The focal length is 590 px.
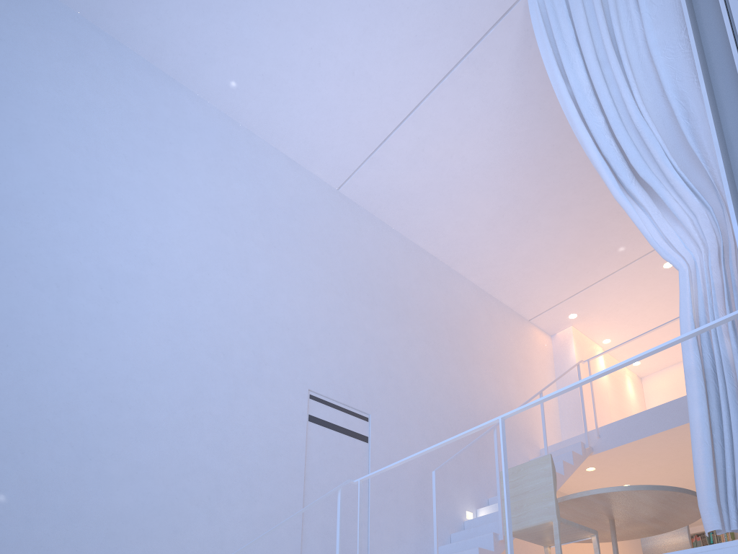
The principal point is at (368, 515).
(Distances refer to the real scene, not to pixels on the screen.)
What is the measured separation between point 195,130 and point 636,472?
125 inches

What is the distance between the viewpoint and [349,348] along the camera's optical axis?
9.79 ft

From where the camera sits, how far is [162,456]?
7.19 ft

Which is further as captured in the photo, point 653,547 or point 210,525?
point 653,547

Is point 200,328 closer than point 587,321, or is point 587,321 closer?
point 200,328

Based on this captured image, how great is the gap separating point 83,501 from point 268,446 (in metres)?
0.79

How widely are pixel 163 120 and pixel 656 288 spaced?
311 centimetres

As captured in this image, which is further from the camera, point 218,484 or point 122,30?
point 122,30

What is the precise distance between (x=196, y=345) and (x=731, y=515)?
1.98 metres

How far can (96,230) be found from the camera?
2.24m

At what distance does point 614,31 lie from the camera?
191 centimetres

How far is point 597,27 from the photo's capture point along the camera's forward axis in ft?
6.57

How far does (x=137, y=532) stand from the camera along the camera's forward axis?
6.77ft

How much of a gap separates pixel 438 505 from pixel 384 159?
1.79 meters

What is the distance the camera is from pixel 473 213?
3.35 meters

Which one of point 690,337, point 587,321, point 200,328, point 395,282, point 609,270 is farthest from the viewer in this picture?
point 587,321

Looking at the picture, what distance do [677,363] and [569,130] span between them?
250 cm

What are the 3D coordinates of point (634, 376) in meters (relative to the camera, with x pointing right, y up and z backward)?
(2.19, 1.15, -4.89)

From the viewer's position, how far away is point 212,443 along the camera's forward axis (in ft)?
7.69

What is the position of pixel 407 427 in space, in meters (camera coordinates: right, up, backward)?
(0.20, 0.46, -3.13)

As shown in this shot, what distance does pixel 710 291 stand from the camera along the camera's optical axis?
4.89 feet

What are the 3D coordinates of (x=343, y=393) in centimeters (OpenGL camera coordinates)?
(-12, 59, -288)

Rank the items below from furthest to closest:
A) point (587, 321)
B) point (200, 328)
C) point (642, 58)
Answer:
point (587, 321) > point (200, 328) > point (642, 58)
